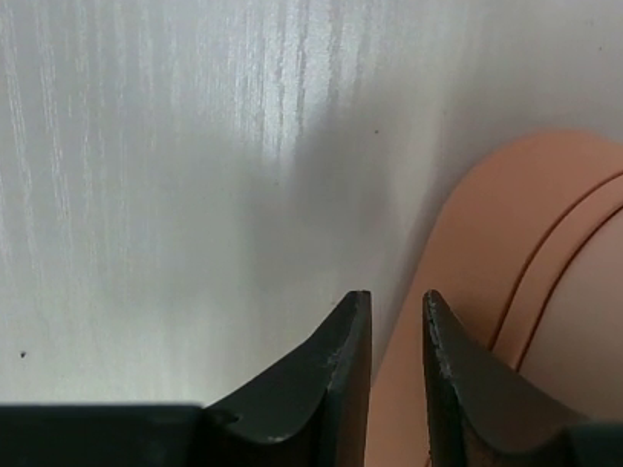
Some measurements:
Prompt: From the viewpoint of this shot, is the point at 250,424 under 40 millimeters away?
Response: no

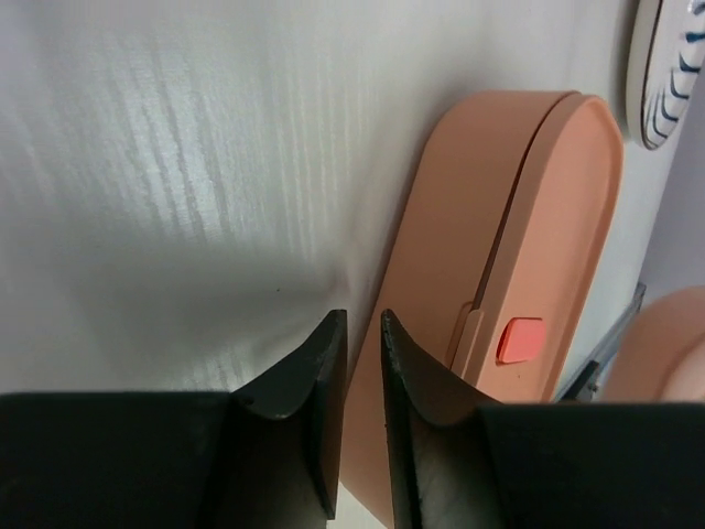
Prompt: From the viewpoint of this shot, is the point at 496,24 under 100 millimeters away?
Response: no

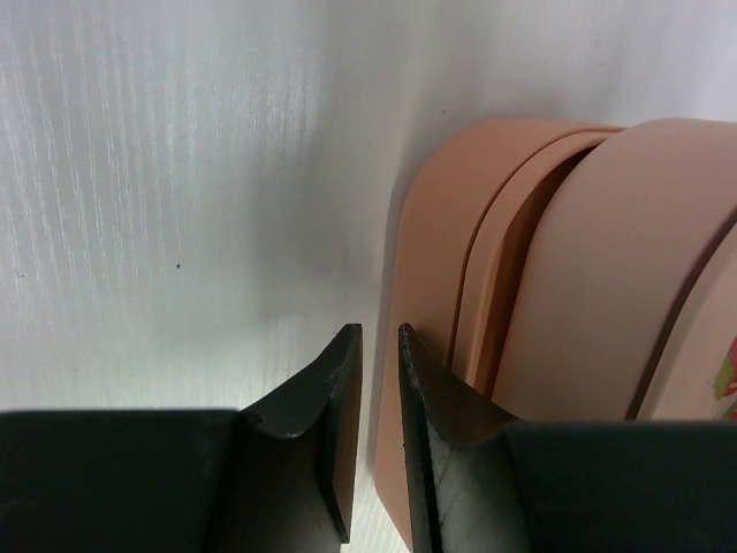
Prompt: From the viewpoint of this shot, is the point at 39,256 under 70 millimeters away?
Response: no

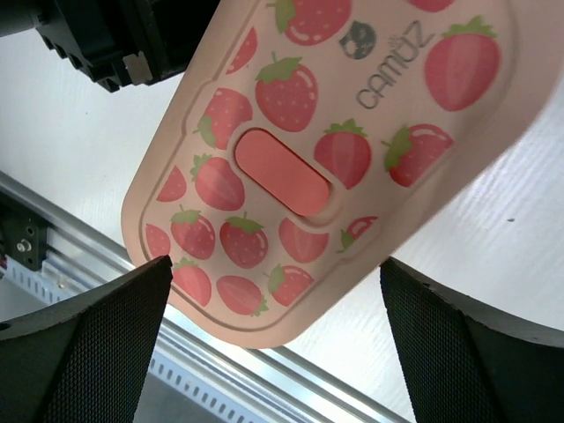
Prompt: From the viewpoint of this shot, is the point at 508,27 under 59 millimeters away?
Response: no

